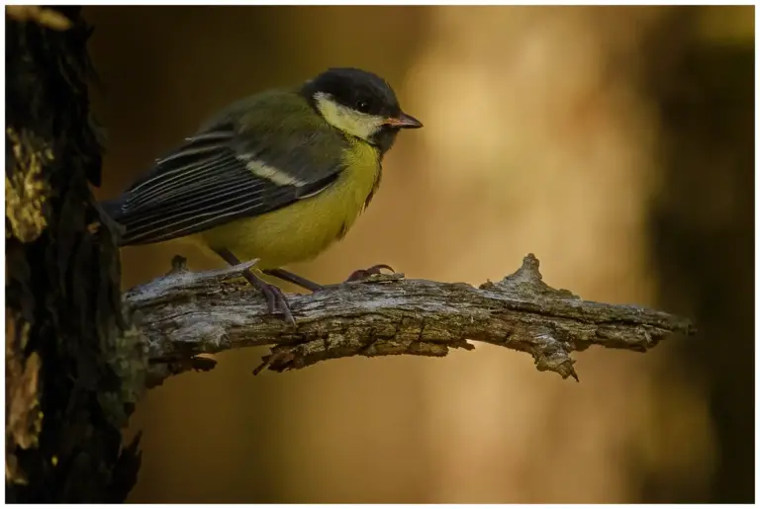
How wide do my fingers need to spread to hold the bird near (272, 177)? Answer: 2.7 inches
Please report the distance between the lens and the bird near (272, 177). Answer: 17.0 inches
how long is the tree branch near (382, 321) actually, not in the image Answer: 6.9 inches
